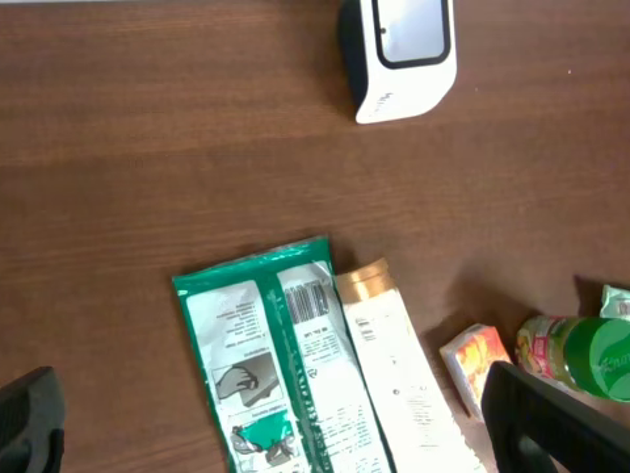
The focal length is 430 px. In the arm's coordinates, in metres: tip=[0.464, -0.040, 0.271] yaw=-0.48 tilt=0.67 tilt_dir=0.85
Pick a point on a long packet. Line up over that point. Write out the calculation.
Long packet: at (261, 308)
Where the gripper would land: (215, 337)
Error right in the picture ≈ 0.039 m
Error up in the picture ≈ 0.025 m
Picture right, in the arm's axes = (cos(yaw), sin(yaw)) = (cos(-0.48), sin(-0.48)) = (0.887, -0.462)
Picture up, in the arm's axes = (-sin(yaw), cos(yaw)) = (0.462, 0.887)
Move = error right × picture right + error up × picture up = 0.039 × (0.887, -0.462) + 0.025 × (0.462, 0.887) = (0.046, 0.004) m
Goal = tip + move = (0.464, -0.040) + (0.046, 0.004) = (0.510, -0.036) m
Length of the move = √(0.046² + 0.004²) = 0.046 m
Already lined up (within 0.02 m)? 0.046 ≥ 0.02, so no
